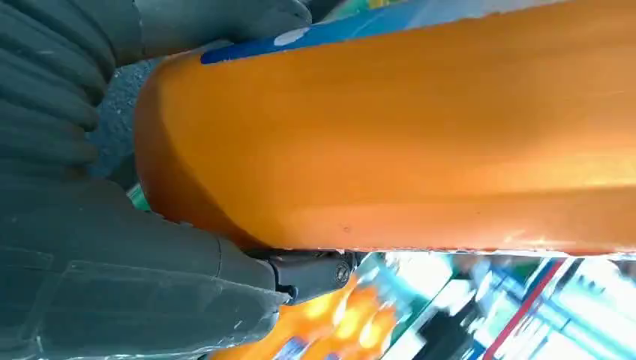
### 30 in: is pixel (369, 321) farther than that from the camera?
nope

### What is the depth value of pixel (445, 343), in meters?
0.985 m

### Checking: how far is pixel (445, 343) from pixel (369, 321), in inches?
24.2 in

